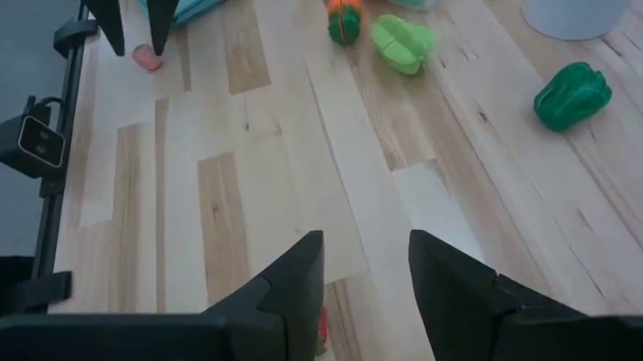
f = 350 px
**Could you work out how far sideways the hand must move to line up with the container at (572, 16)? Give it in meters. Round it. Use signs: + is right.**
+0.22

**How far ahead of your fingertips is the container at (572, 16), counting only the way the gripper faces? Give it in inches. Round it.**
11

